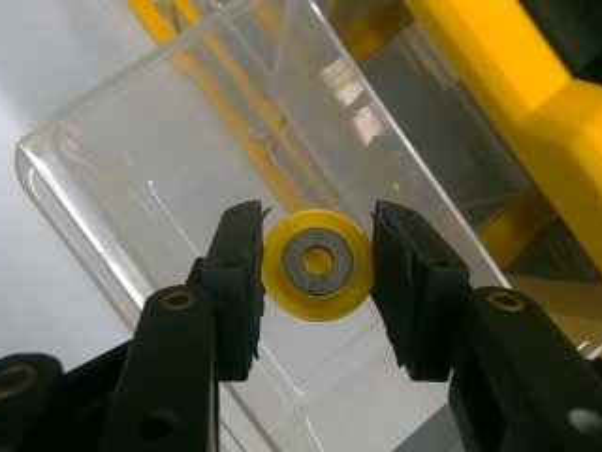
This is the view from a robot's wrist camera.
Which has the lower depth value, point (360, 49) or point (405, 236)?
point (405, 236)
How far from the camera would you say the yellow disc at (318, 266) is?
around 3.6 inches
which one closer to camera, point (473, 405) or point (311, 279)?
point (473, 405)
Give me the depth of point (15, 209).
around 13.7 inches
Between point (576, 159) and point (2, 294), what's closest to the camera?
point (576, 159)
distance the yellow disc at (318, 266) and point (576, 159)
around 2.2 inches
